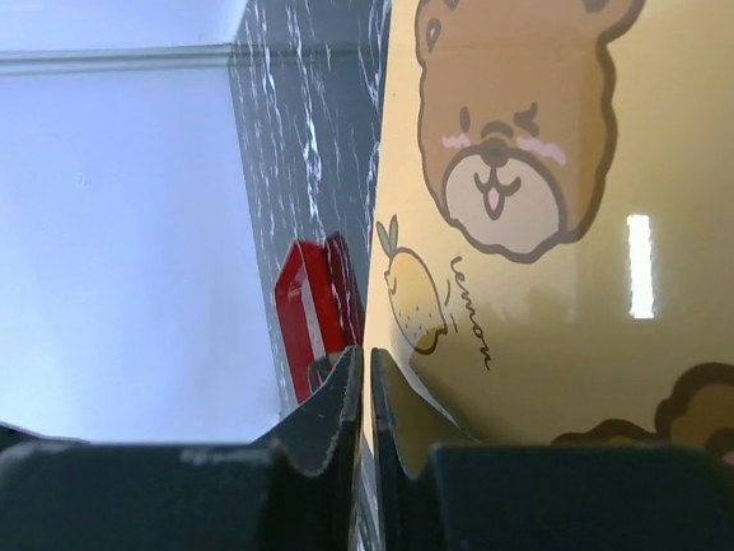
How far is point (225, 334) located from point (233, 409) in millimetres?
167

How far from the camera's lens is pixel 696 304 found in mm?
77

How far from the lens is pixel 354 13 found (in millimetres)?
297

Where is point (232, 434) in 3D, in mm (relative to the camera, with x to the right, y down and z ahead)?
(-289, 341, 1059)

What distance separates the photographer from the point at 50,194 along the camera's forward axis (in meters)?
0.868

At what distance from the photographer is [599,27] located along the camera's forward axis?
8.7 cm

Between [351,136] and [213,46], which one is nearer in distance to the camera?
[351,136]

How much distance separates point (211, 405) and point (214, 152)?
51.1 cm

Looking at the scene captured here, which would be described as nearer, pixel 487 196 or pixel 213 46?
pixel 487 196

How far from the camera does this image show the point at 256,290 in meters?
1.020

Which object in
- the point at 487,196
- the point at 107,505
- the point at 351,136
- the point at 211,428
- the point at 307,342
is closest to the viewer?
the point at 107,505

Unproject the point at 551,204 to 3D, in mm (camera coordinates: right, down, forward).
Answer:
(36, -14, 98)

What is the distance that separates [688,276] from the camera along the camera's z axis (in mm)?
78

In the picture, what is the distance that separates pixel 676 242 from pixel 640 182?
12 mm

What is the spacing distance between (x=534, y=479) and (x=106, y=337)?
1.043 m

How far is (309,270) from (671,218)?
391 millimetres

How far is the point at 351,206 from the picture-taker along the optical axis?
0.363 metres

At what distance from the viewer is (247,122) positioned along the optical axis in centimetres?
76.8

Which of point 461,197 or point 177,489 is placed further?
point 461,197

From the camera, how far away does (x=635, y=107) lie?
0.272 ft

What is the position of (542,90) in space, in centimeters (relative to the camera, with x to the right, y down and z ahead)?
(3.5, -3.6, 9.9)

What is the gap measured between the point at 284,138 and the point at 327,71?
18.5cm

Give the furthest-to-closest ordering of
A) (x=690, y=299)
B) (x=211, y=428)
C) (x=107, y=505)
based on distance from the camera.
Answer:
(x=211, y=428) > (x=690, y=299) > (x=107, y=505)
